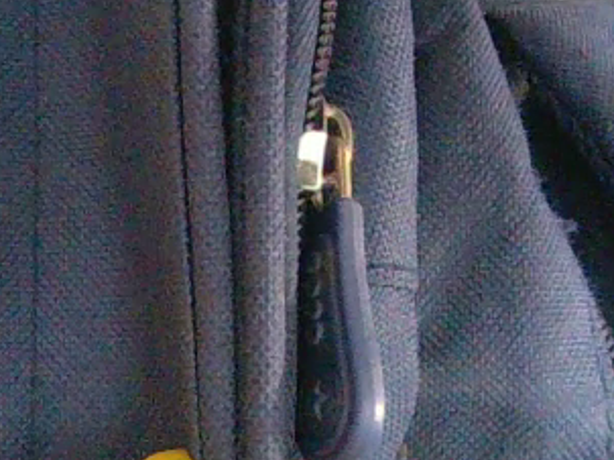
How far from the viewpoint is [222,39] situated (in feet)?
0.32

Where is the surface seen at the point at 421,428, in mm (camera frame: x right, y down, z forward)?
(15, 27, 111)

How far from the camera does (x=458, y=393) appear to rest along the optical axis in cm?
11.2

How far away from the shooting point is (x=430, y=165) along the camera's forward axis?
0.385ft

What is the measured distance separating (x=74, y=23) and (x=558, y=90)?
80mm

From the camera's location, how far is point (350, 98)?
0.11 metres

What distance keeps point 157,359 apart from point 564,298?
5.7 centimetres

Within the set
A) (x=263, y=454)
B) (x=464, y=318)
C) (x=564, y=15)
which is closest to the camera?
(x=263, y=454)

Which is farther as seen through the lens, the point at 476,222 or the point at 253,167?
the point at 476,222

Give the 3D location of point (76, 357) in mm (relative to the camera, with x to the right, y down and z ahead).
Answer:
(-30, 16, 102)

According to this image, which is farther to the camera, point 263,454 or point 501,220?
point 501,220

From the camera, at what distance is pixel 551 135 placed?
0.476ft

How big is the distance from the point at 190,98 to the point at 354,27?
2.7cm

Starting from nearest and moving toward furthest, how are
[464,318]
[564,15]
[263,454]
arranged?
[263,454] → [464,318] → [564,15]

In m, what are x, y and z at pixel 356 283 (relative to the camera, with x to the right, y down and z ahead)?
(0.005, 0.006, 0.093)

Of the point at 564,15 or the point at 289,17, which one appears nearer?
the point at 289,17

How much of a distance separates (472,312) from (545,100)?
47 mm

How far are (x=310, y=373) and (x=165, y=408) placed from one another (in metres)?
0.02

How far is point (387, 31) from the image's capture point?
0.356 ft

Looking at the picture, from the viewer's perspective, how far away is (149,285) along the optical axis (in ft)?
0.32

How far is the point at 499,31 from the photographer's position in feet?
0.46

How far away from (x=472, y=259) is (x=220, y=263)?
0.134 ft

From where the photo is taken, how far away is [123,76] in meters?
0.10
